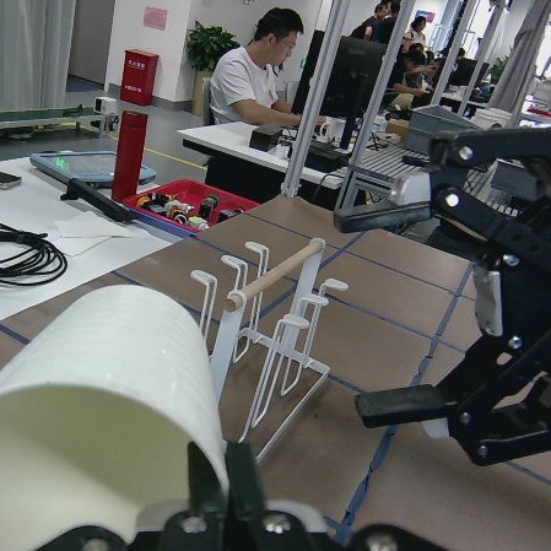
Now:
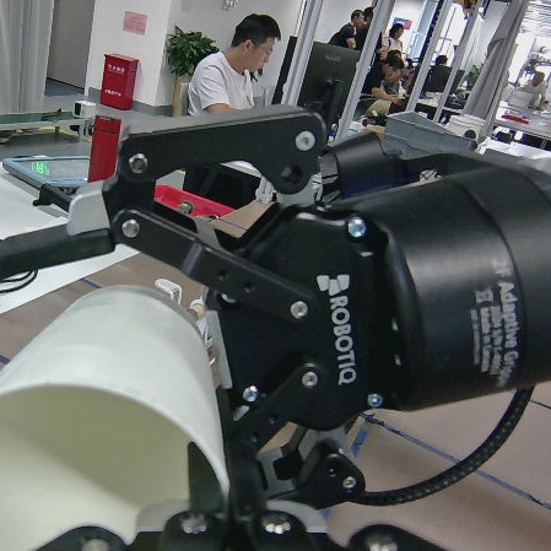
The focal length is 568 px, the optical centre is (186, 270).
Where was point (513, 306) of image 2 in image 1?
moved
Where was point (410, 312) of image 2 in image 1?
moved
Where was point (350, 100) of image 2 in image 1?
[375, 94]
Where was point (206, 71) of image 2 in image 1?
[230, 67]
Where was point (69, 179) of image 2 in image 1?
[95, 174]
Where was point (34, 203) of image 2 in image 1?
[62, 197]
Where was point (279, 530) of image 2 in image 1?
on the gripper
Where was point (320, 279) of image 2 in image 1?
moved
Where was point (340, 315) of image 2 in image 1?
moved
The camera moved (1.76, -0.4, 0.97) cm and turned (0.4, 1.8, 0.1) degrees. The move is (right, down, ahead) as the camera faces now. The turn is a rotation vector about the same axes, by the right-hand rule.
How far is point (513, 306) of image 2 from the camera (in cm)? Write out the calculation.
Same point in image 1: it moved, so can't triangulate
Estimated depth ≈ 15.7 cm
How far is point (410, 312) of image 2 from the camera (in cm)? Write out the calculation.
Same point in image 1: it moved, so can't triangulate
Estimated depth ≈ 16.0 cm
